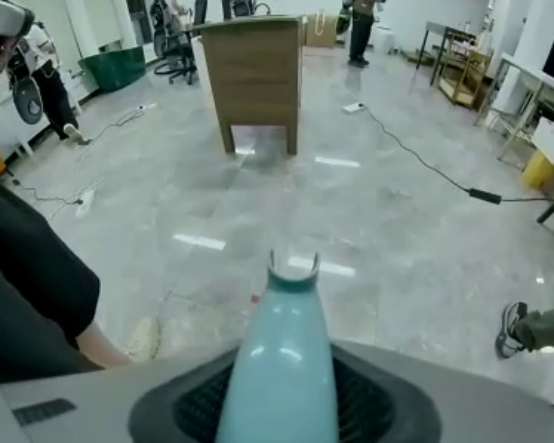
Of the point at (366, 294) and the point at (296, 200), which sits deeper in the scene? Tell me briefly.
The point at (296, 200), I'd say.

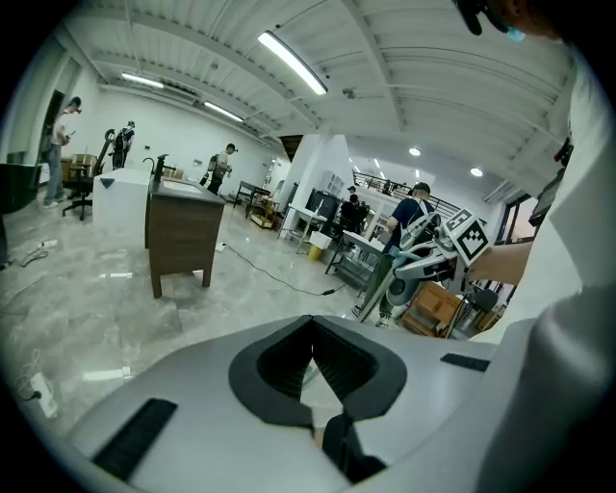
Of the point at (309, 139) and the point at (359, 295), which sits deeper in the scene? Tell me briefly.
The point at (309, 139), I'd say.

